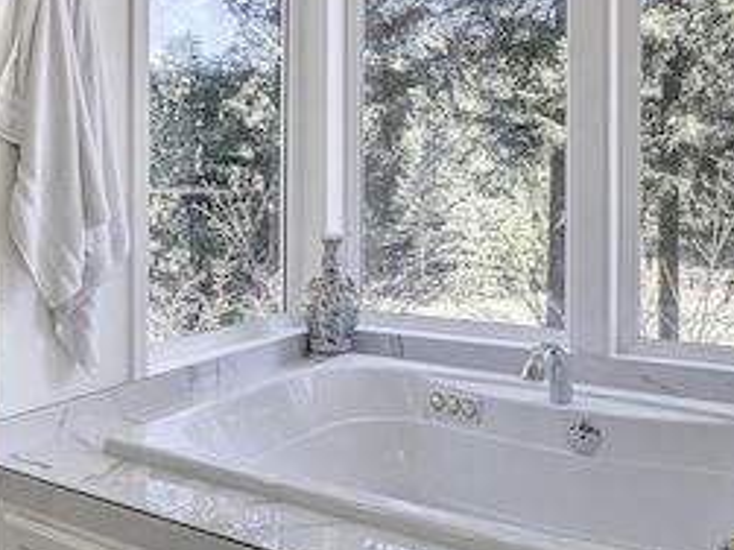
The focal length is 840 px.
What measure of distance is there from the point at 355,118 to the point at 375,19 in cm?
36

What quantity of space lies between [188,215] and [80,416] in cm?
71

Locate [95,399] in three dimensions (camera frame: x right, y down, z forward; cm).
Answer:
(-68, 30, 211)

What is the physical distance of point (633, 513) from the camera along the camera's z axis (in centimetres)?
226

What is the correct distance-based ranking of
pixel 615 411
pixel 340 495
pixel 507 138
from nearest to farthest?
pixel 340 495, pixel 615 411, pixel 507 138

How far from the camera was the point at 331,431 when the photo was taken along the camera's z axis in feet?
8.30

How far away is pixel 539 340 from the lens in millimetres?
2718

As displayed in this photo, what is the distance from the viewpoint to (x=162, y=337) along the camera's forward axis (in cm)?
246

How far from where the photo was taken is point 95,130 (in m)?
1.91

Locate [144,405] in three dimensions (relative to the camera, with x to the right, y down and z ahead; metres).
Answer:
(-0.59, 0.33, 2.25)

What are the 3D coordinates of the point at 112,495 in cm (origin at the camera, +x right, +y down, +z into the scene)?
(-51, 43, 173)

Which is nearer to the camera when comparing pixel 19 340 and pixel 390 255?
pixel 19 340

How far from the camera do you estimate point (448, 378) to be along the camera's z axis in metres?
2.60

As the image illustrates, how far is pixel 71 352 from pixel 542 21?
5.57 feet

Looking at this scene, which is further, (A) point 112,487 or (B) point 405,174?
(B) point 405,174

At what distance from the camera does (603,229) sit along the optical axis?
98.4 inches

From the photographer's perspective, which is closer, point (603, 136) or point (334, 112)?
point (603, 136)

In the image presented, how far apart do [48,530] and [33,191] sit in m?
0.72

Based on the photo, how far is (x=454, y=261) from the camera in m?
2.86

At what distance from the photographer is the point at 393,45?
2.88 meters

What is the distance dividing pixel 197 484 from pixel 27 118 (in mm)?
867

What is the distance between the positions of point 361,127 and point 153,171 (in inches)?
35.1

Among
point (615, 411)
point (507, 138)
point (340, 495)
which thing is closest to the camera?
point (340, 495)
